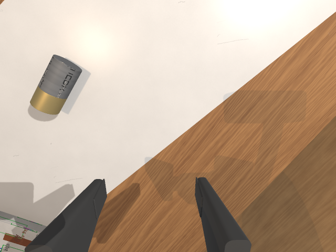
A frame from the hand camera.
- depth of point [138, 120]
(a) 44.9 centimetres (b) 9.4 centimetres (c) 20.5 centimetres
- c
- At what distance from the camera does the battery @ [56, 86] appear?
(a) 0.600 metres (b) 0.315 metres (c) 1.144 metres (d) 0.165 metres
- d
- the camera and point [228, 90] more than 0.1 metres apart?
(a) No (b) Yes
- b
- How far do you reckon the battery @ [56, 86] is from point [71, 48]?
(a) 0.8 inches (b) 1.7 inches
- b
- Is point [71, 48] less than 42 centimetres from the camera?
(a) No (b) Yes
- b
